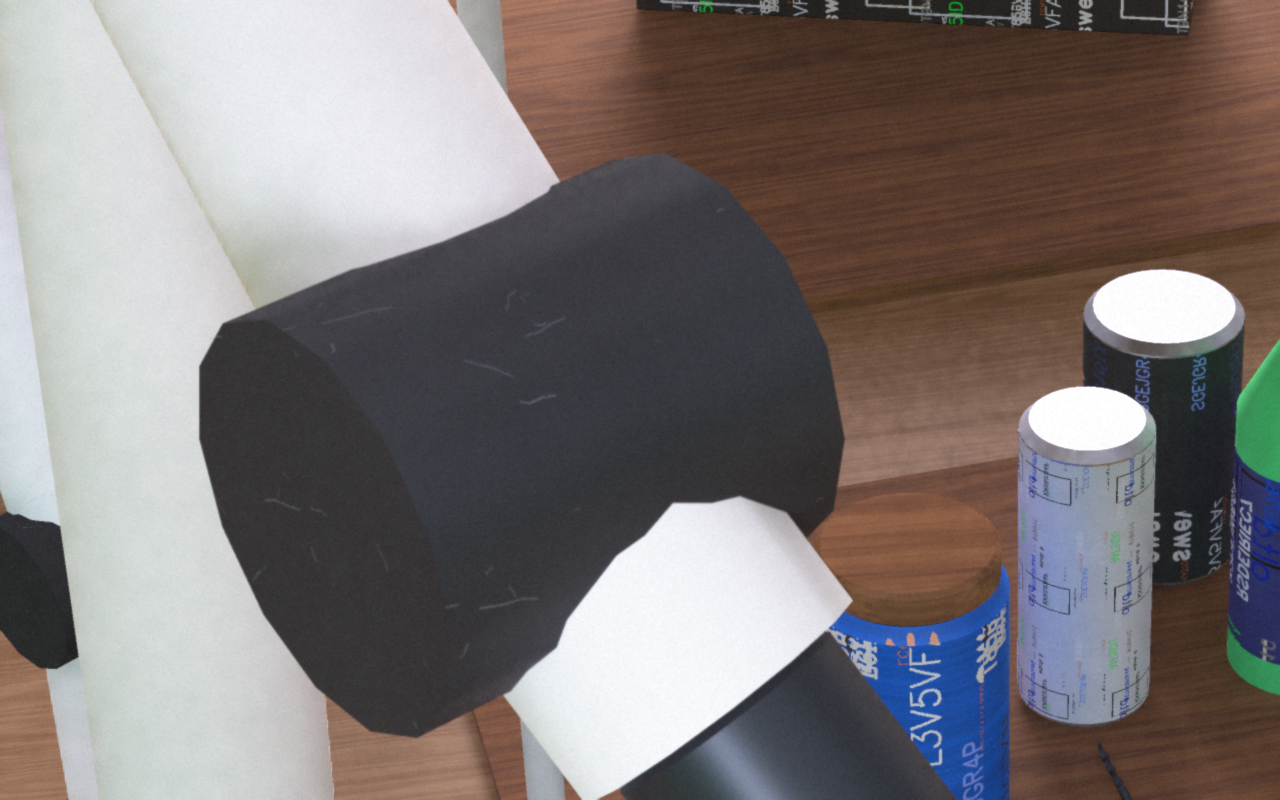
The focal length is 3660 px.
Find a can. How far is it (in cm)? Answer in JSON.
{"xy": [1085, 555], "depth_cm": 142.3}
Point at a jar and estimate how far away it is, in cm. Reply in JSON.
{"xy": [930, 628], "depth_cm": 133.4}
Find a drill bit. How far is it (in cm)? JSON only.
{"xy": [1112, 772], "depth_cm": 144.4}
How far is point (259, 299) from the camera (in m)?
0.800
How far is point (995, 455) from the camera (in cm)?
165.5
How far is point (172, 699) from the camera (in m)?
1.065
